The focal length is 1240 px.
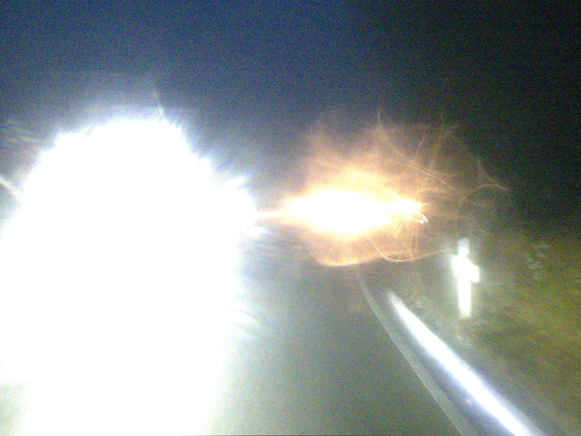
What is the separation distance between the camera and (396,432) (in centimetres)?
835

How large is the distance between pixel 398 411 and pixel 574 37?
11.5 metres

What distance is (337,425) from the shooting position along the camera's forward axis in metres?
8.59

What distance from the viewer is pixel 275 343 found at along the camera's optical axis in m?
13.3

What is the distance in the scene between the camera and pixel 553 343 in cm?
1210

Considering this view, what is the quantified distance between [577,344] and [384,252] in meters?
3.19

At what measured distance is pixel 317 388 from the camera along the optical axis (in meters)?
10.1

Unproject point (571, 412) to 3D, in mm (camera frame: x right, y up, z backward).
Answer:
(1877, -1294, -8336)

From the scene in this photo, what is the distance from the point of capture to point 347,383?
10.7 metres

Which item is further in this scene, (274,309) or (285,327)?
(274,309)

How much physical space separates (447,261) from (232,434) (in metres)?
6.13

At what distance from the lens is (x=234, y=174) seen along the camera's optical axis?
71.1 meters

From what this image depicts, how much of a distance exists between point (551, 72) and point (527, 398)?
11.4 meters

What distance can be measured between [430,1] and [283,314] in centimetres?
1853

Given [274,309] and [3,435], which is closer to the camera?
[3,435]

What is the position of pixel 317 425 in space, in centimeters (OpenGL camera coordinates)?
(18, -141, -854)

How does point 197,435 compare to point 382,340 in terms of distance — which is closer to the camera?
point 197,435

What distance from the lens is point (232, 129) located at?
233 feet

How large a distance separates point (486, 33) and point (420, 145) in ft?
41.8

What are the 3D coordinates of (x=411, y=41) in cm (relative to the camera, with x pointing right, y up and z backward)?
(407, 591, -4197)

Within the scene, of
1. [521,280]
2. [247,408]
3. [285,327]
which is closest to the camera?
[247,408]

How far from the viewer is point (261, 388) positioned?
33.2 ft

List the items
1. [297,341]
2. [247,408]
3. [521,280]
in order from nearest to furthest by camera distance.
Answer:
[247,408]
[297,341]
[521,280]
